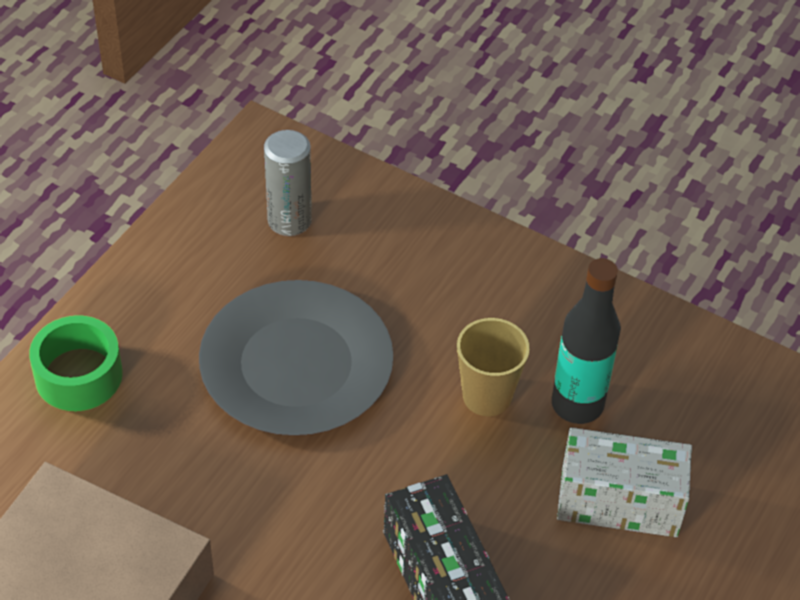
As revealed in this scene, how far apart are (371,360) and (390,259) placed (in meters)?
0.161

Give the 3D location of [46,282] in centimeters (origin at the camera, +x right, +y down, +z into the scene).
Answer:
(-66.3, -3.3, 317.7)

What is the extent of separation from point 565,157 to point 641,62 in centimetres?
33.6

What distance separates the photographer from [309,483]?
1818 mm

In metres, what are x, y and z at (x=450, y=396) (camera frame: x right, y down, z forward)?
(0.057, 0.108, 1.895)

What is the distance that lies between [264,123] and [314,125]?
4.290 ft

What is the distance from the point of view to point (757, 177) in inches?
133.86

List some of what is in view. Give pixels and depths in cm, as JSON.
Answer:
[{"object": "can", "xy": [288, 182], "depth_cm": 196.0}, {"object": "cup", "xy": [491, 355], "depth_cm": 188.5}]

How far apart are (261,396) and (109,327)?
185mm

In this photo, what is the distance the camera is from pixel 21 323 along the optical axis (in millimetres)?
3115

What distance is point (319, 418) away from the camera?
1856 millimetres

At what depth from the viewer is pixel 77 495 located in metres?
1.717

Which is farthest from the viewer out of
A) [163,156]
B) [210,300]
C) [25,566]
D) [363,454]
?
[163,156]

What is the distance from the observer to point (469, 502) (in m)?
1.808

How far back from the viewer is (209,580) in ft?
5.701

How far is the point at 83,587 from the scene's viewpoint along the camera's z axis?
1.651 m

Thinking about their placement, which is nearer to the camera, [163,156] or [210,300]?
[210,300]
